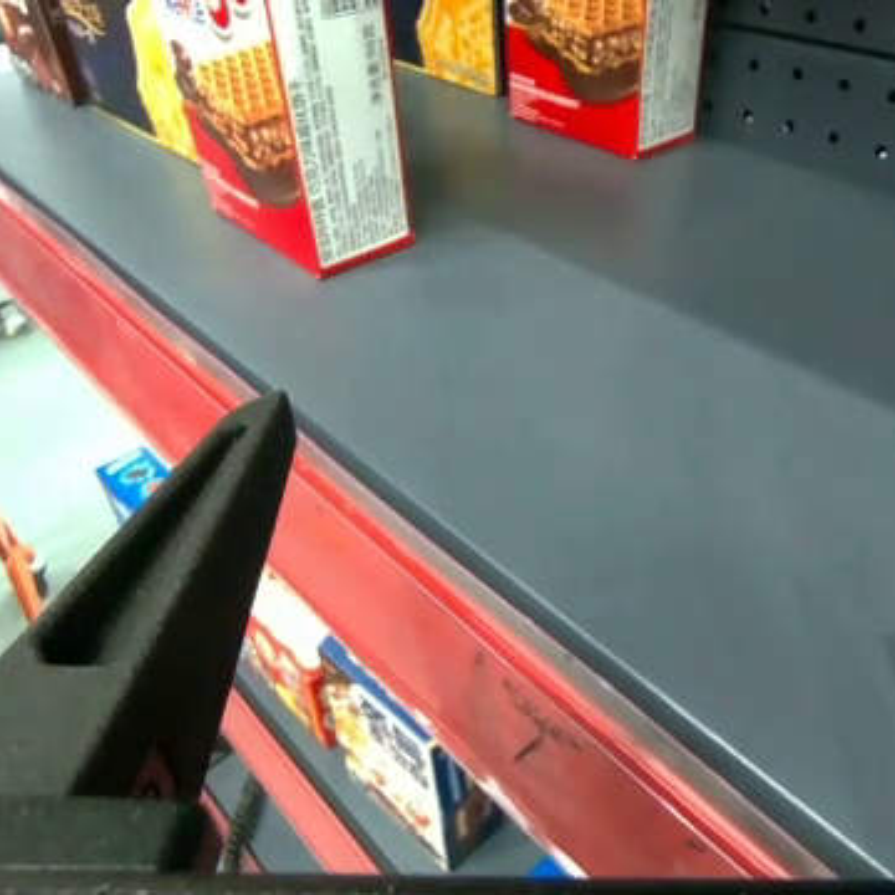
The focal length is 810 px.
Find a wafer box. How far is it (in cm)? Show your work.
Position in the image: (600, 53)
Edge pixels: (508, 79), (697, 79)
Size in the image = 697 - 508 = 189 px
Physical size ≈ 10.6 cm
Depth = focal length * physical size / size in the image = 810 * 10.6 / 189 = 45.4 cm
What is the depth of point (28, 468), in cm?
147.0
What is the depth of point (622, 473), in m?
0.252
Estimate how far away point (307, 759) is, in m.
0.633
